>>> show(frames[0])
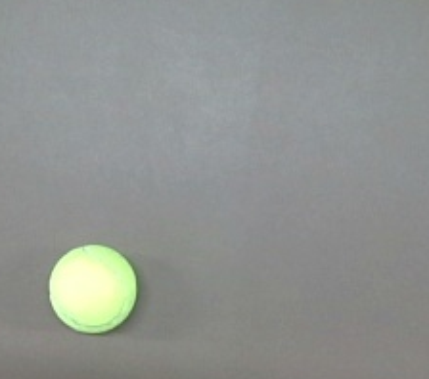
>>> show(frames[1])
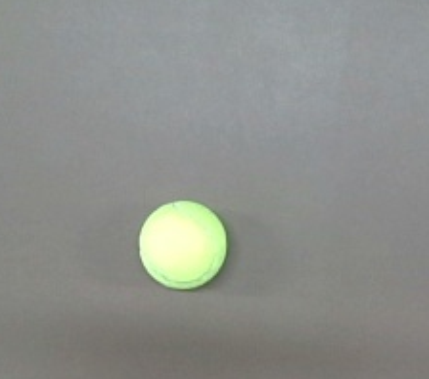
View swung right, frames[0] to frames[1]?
no

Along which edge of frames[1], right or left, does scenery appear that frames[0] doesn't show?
left

